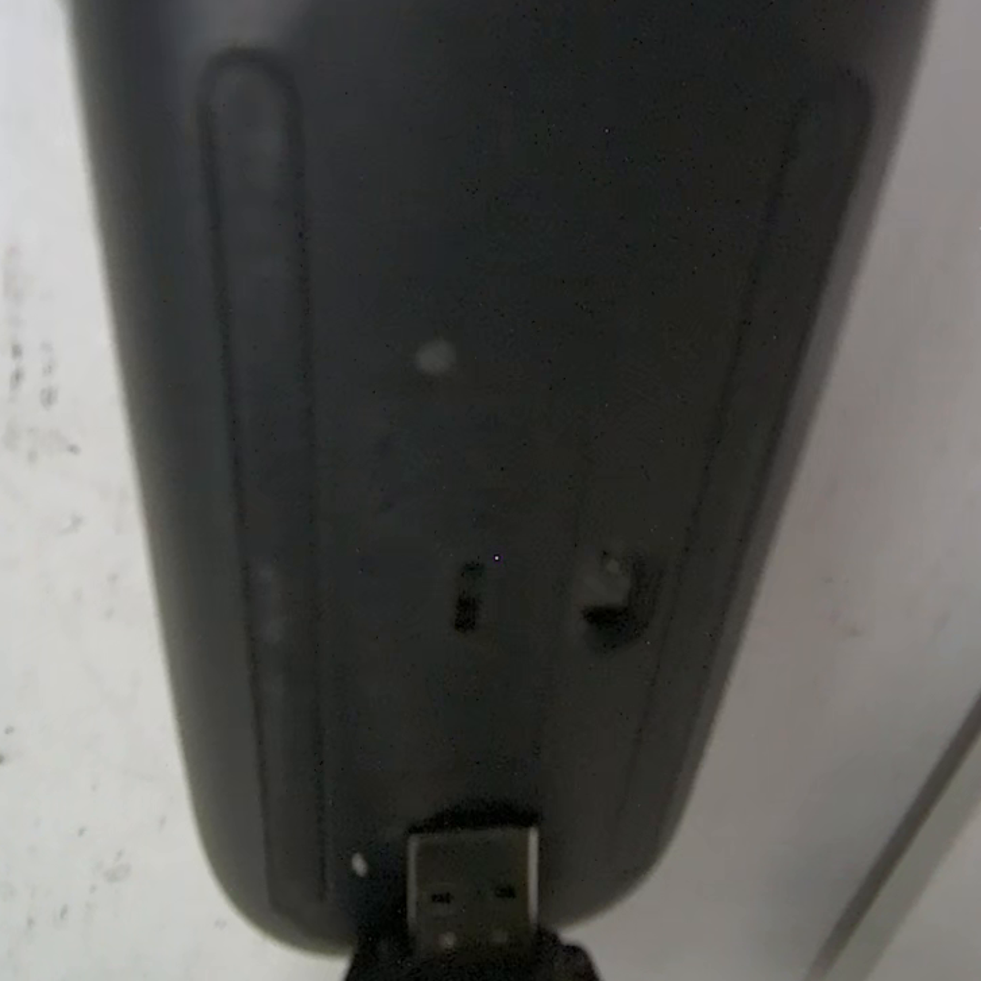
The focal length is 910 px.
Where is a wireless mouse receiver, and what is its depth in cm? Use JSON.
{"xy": [470, 893], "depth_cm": 8.6}
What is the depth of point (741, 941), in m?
0.140
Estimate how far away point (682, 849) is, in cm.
12.7
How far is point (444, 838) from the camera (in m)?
0.083
